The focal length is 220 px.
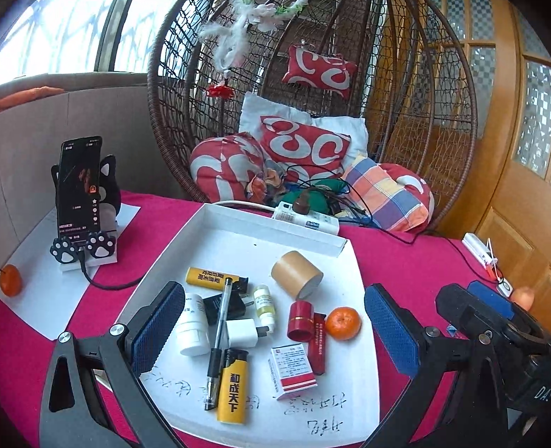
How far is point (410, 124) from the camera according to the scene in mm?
720

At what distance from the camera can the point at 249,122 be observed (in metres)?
0.77

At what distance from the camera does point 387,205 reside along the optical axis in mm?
548

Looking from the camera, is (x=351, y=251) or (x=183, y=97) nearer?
(x=351, y=251)

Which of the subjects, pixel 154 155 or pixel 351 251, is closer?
pixel 351 251

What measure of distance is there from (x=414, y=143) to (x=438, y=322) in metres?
0.72

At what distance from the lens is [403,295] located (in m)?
0.31

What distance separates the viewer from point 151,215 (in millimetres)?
345

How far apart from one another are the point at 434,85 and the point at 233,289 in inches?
37.80

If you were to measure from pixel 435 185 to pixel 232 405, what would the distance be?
0.80 metres

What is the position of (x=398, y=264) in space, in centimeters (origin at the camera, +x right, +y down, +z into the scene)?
(24.9, 8.1, 38.4)

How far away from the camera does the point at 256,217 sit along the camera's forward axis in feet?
1.15

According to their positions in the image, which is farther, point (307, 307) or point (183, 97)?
point (183, 97)

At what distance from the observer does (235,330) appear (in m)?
0.19

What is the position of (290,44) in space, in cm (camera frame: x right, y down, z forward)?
(6.7, -78.4, 70.7)

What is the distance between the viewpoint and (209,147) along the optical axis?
456 mm

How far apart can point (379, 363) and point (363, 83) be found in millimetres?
1136

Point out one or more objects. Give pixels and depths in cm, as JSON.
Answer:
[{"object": "small red-white box", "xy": [293, 371], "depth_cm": 16.0}, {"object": "white tray", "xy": [242, 235], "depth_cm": 35.9}, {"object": "power strip", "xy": [305, 218], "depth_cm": 40.1}, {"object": "tape roll", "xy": [296, 274], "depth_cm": 25.1}, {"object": "red cylinder", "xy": [300, 320], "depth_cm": 21.7}, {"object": "white charger", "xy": [243, 332], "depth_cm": 19.0}]
